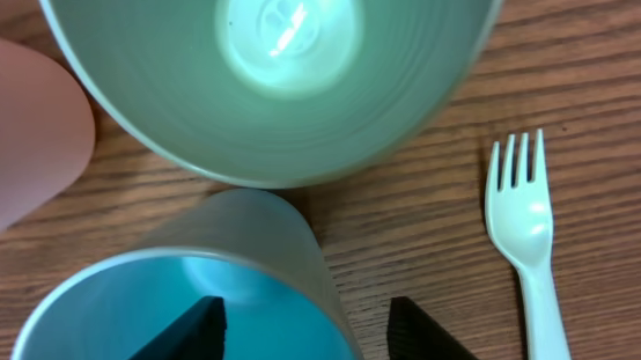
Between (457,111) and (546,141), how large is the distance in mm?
38

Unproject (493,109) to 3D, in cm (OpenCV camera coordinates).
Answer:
(6.6, -2.7, 14.7)

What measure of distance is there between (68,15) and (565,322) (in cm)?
20.6

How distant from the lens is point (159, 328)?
0.127 m

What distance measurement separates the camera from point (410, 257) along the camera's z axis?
16.0 centimetres

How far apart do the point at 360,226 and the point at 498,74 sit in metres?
0.078

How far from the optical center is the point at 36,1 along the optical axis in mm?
131

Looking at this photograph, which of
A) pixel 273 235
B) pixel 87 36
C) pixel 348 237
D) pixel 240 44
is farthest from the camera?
pixel 348 237

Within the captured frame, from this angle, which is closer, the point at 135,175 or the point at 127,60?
the point at 127,60

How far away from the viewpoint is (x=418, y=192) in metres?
0.154

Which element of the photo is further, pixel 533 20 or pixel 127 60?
pixel 533 20

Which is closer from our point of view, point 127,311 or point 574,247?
point 127,311

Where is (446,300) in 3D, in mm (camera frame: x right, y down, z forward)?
(54, 52, 165)

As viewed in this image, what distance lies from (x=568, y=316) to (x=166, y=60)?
189 mm

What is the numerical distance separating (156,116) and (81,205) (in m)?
0.108

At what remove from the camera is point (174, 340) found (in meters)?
0.067

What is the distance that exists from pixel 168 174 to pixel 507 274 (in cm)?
14.8

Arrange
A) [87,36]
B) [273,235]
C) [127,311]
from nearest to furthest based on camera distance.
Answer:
1. [87,36]
2. [273,235]
3. [127,311]

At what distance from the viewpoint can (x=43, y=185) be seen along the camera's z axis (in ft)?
0.367

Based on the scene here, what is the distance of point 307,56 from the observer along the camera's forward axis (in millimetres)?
138

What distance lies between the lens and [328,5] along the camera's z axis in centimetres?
13.4

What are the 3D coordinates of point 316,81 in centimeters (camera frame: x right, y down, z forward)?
(-0.2, -3.6, 14.0)

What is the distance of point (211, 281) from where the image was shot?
0.160 m
